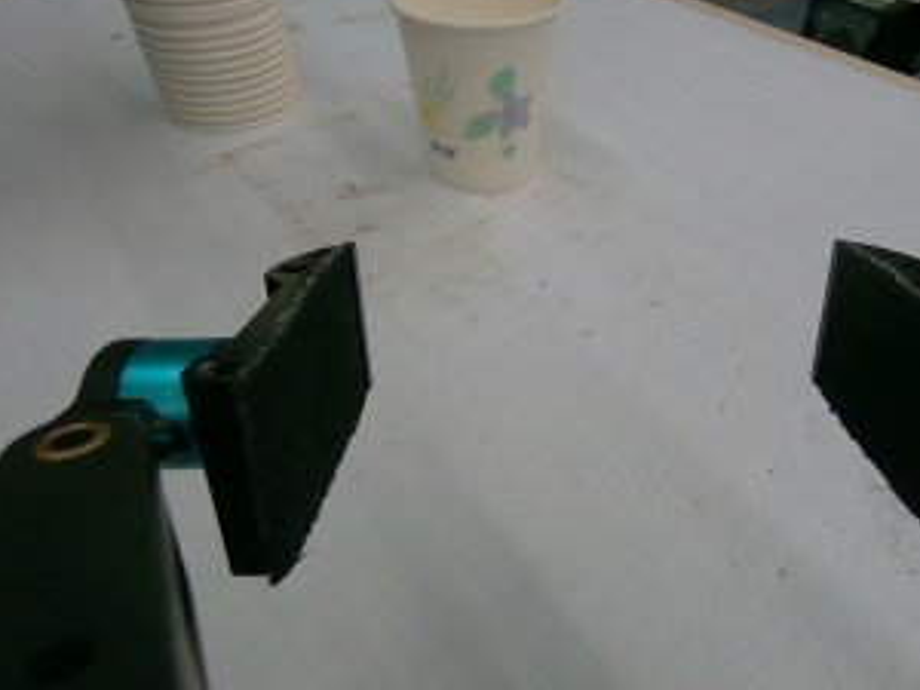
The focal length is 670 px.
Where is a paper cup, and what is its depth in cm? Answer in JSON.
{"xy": [452, 1], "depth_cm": 29.9}
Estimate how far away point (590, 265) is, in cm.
27.3
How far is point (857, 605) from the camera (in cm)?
17.3
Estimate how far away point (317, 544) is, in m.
0.182
